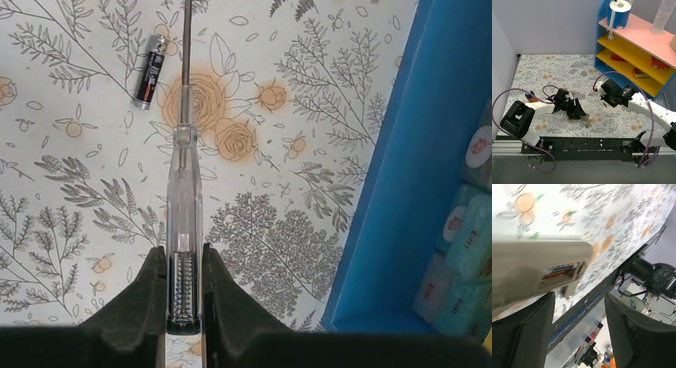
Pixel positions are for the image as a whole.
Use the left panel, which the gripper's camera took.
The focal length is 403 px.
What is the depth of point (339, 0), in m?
0.258
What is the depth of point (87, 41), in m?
0.222
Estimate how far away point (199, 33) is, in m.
0.240
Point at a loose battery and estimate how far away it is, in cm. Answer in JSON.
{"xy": [149, 72], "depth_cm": 23.1}
